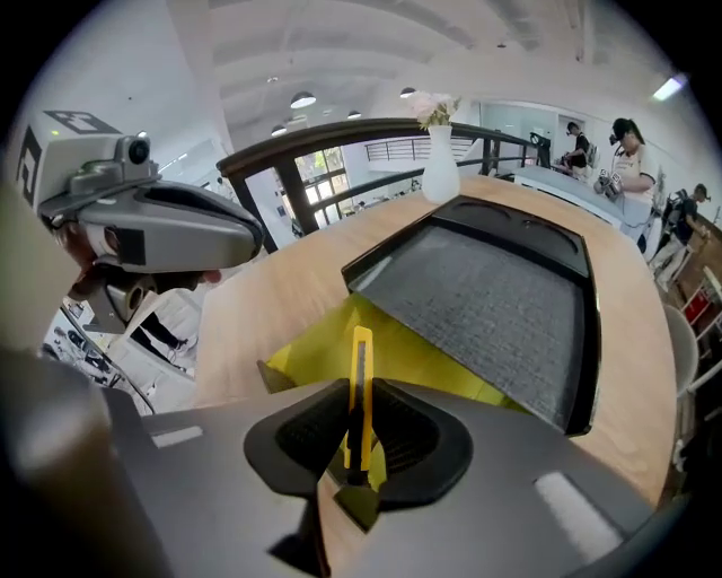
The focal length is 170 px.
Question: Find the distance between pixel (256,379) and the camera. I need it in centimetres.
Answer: That's 17.4 centimetres.

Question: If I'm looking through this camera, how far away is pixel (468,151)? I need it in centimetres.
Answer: The camera is 287.2 centimetres from pixel (468,151).

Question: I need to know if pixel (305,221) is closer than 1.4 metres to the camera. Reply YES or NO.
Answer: YES.

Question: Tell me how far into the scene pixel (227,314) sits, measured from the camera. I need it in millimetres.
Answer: Maybe 266 millimetres.

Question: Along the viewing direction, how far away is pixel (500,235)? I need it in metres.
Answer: Its depth is about 0.149 metres.

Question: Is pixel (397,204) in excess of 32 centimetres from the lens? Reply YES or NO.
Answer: YES.

